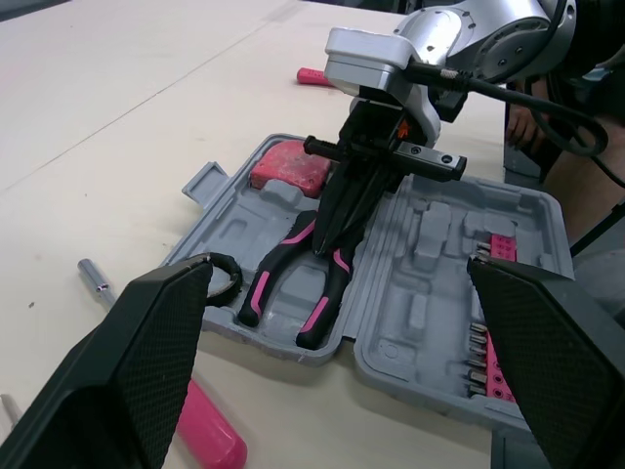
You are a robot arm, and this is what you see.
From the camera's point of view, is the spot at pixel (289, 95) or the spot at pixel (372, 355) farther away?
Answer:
the spot at pixel (289, 95)
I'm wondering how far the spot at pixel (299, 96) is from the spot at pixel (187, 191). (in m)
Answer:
0.250 m
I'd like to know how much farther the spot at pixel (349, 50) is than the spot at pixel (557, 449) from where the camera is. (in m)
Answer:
0.124 m
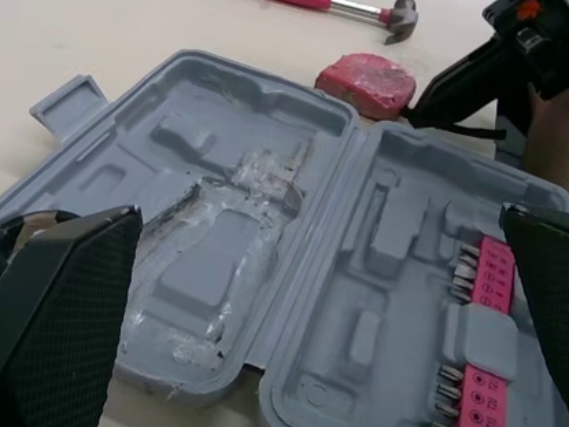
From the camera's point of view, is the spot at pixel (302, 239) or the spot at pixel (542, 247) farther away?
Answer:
the spot at pixel (302, 239)
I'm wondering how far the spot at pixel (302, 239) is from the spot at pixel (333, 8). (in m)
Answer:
0.303 m
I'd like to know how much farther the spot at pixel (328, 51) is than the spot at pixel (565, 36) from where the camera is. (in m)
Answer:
0.153 m
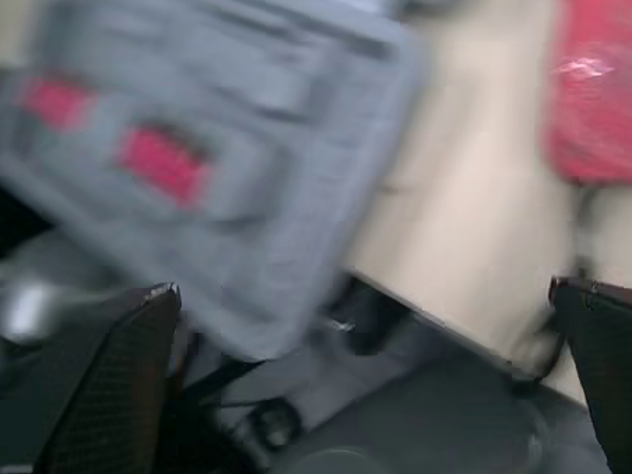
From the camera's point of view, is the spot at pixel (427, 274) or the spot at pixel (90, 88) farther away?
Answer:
the spot at pixel (90, 88)
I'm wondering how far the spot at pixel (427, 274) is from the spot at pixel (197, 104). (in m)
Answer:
0.115 m
